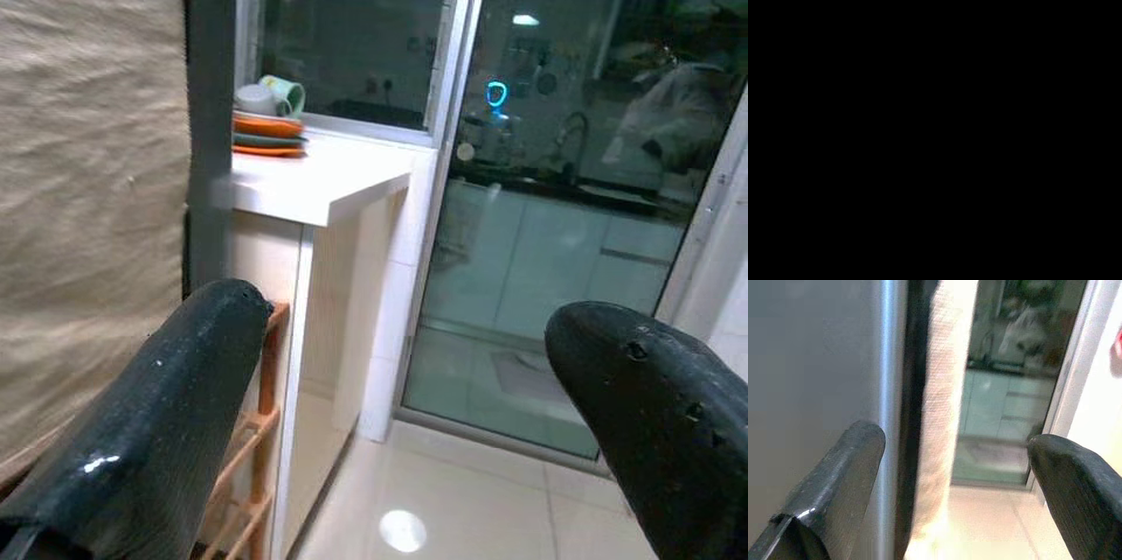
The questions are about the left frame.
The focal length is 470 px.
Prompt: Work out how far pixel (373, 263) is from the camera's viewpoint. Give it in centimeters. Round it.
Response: 97

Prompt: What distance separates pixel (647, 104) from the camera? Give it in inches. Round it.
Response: 41

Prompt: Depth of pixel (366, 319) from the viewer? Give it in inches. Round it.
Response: 41

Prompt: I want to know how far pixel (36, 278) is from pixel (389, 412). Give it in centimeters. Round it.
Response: 105

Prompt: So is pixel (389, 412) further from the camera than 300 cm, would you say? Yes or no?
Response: no

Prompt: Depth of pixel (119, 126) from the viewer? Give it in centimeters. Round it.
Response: 32

